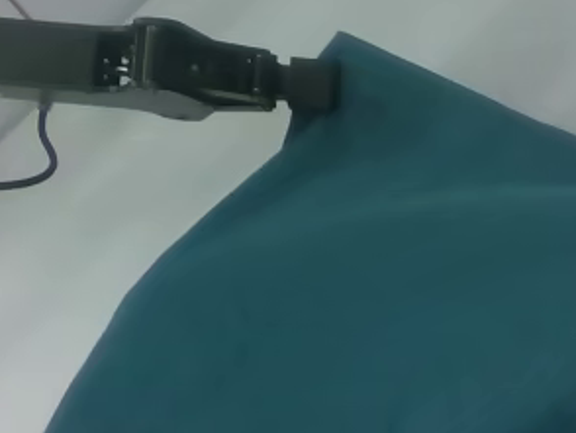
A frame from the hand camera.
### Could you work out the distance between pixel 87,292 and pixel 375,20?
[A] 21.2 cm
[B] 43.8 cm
A

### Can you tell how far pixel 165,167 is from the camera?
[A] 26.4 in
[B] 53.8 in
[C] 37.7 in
A

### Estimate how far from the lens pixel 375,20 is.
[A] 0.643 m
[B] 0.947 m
A

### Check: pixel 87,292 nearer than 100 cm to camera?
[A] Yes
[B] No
A

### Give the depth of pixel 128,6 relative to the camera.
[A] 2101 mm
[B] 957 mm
B

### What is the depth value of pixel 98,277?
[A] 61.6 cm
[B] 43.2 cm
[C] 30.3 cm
A

